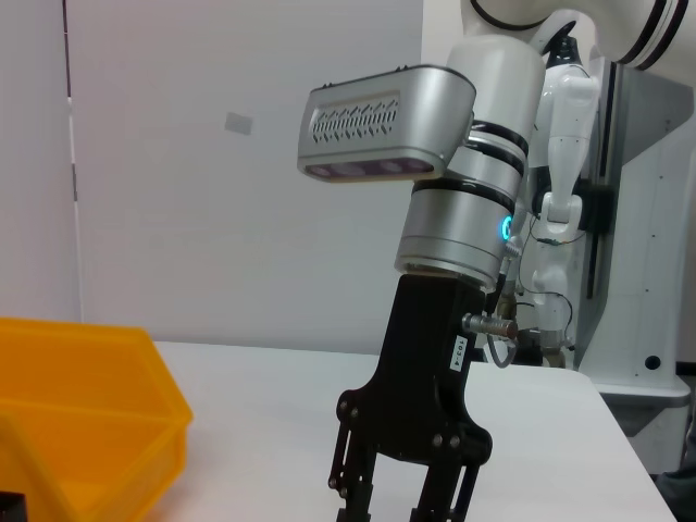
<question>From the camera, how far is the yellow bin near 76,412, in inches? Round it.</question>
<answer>19 inches</answer>
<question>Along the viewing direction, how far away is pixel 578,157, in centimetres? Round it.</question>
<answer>178 centimetres</answer>
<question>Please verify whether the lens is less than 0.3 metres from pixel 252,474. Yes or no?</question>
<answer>no</answer>
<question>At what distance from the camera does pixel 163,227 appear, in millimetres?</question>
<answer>793 millimetres</answer>
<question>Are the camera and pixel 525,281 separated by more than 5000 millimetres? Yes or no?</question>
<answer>no</answer>
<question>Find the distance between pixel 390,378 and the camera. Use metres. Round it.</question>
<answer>0.36 metres</answer>
